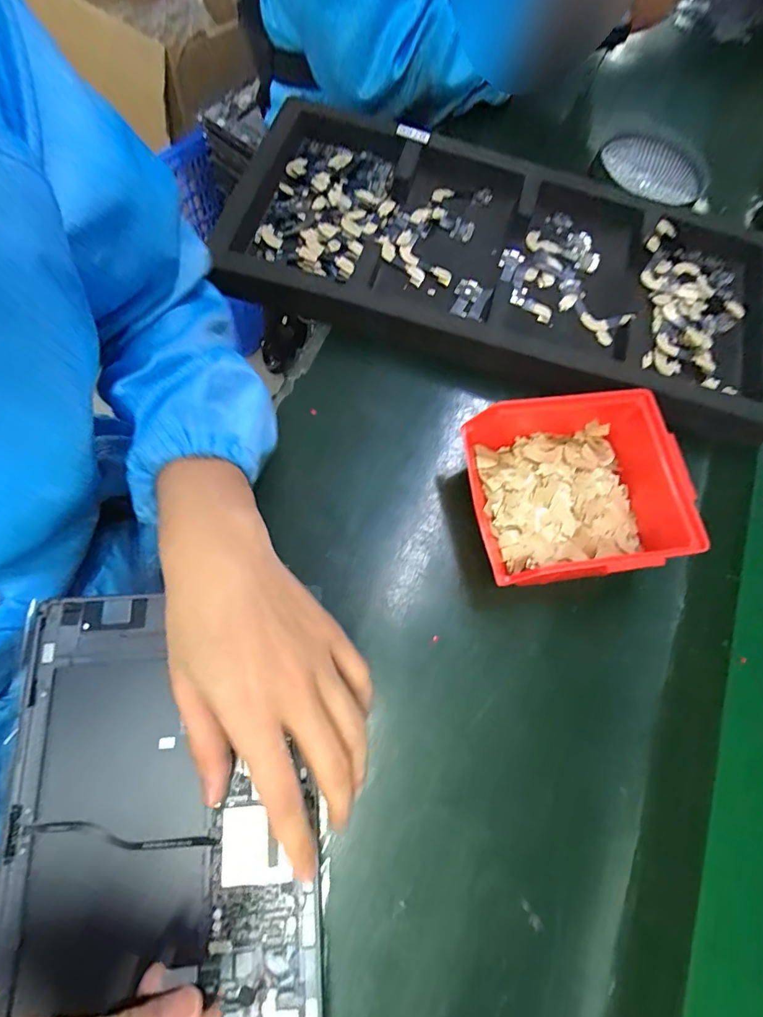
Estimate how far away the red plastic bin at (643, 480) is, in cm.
30.9
